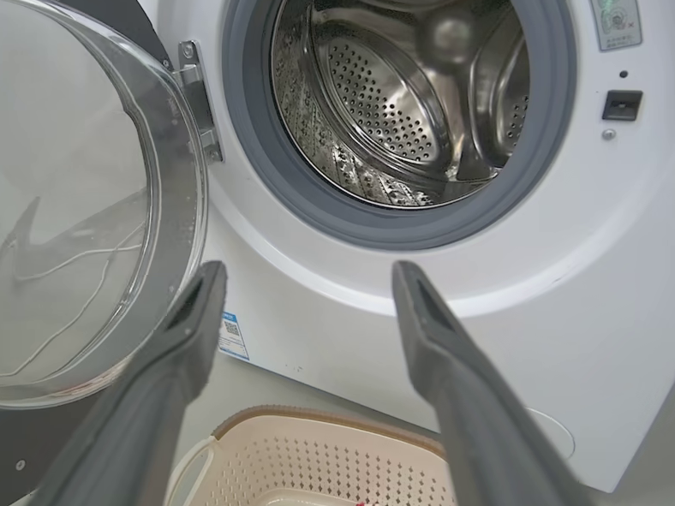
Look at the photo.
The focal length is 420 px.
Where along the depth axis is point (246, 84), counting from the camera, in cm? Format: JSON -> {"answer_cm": 47.0}
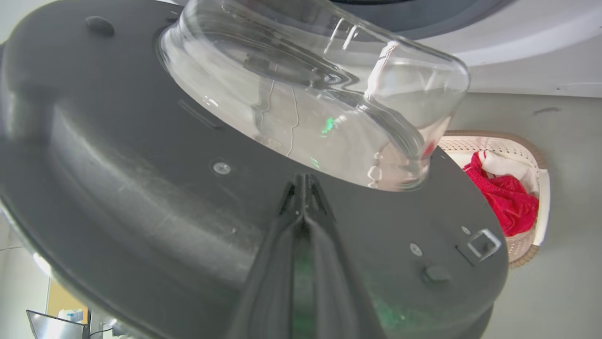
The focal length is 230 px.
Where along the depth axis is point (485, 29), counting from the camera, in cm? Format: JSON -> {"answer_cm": 27.0}
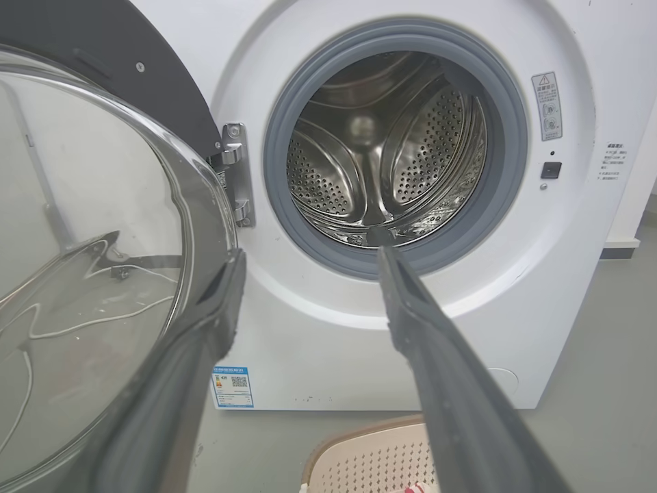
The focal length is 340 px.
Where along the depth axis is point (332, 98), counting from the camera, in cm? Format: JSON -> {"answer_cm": 74.9}
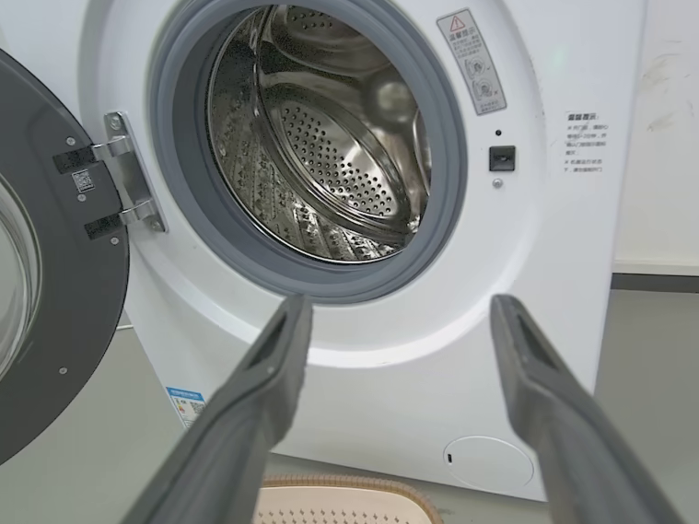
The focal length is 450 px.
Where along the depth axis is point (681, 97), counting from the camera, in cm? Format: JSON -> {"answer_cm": 77.9}
